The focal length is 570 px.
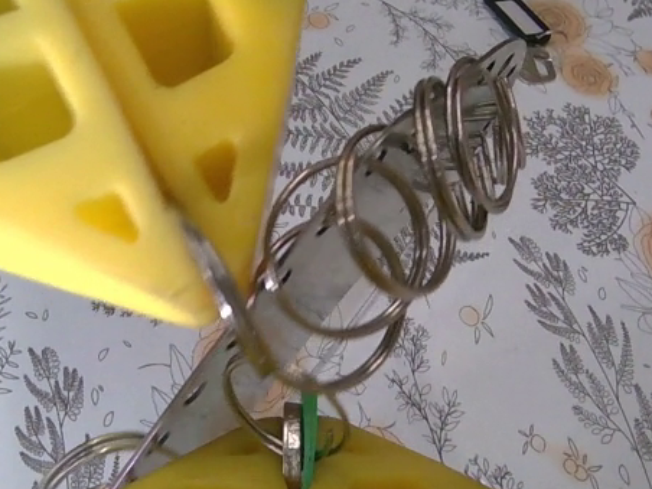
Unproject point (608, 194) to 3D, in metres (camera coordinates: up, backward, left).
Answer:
(0.023, -0.266, -0.129)

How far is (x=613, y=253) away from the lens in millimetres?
250

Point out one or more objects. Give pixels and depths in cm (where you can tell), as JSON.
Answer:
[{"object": "split rings", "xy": [466, 143]}, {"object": "green key", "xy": [313, 433], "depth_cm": 8.2}]

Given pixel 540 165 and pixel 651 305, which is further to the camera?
pixel 540 165

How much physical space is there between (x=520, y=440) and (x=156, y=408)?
0.437 feet

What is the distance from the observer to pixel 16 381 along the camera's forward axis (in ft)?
0.67

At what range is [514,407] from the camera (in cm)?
21.5

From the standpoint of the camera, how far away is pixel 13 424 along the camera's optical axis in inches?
7.74

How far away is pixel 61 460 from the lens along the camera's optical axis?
0.19 meters

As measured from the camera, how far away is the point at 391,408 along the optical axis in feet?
0.69

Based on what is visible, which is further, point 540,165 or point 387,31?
point 387,31

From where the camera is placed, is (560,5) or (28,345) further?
(560,5)

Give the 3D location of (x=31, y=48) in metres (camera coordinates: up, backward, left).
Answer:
(0.019, -0.053, 0.029)

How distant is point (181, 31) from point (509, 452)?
19.4cm

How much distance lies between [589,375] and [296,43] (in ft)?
0.67

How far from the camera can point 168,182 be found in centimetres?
5.8

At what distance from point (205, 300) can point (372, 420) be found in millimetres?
163

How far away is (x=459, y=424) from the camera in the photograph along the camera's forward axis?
21.1 cm
